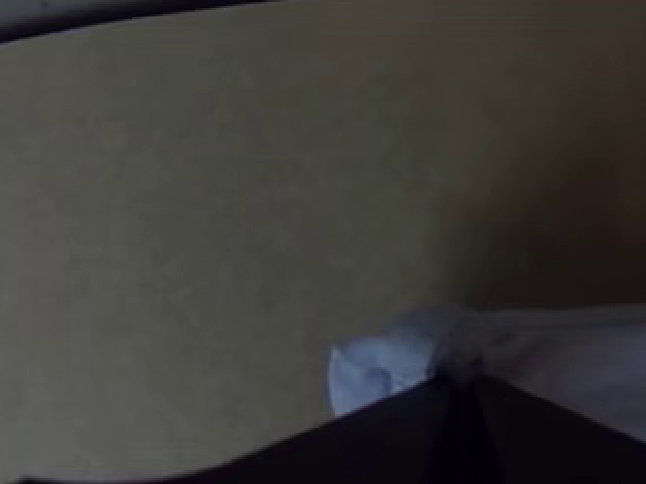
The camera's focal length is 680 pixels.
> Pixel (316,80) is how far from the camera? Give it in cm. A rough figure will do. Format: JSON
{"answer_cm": 18}
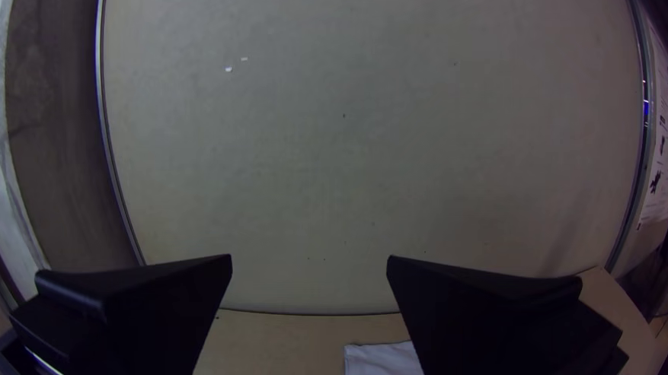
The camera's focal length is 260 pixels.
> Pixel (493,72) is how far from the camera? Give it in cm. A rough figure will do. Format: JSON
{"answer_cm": 38}
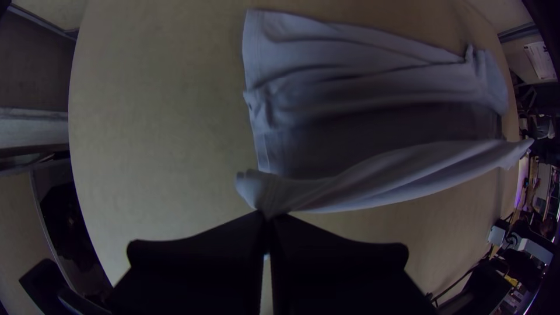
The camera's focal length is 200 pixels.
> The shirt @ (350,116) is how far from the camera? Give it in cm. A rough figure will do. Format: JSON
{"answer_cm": 20}
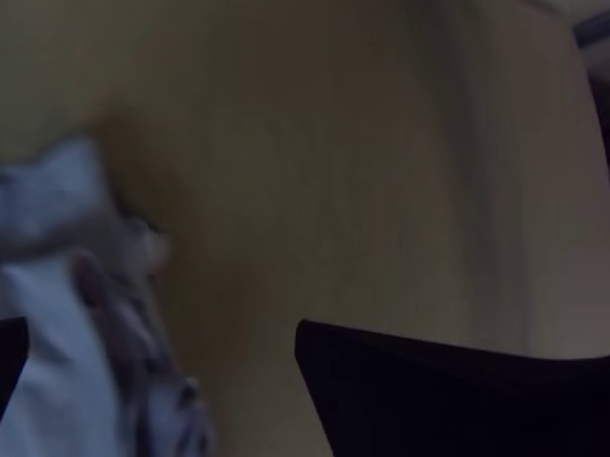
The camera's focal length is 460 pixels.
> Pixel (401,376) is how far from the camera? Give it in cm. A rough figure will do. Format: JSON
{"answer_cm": 7}
